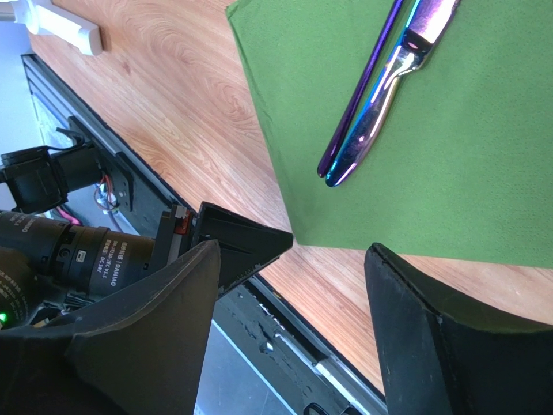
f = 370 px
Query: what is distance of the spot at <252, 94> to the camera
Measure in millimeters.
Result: The spot at <252, 94> sits about 297 millimeters away.
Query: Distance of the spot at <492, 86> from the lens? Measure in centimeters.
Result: The depth is 17.6 centimeters.
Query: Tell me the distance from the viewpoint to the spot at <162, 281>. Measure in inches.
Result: 4.0 inches from the camera.
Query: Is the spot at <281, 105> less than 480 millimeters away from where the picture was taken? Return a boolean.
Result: True
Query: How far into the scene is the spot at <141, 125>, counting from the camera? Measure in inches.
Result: Somewhere near 18.5 inches.
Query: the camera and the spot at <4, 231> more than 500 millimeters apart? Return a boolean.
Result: False
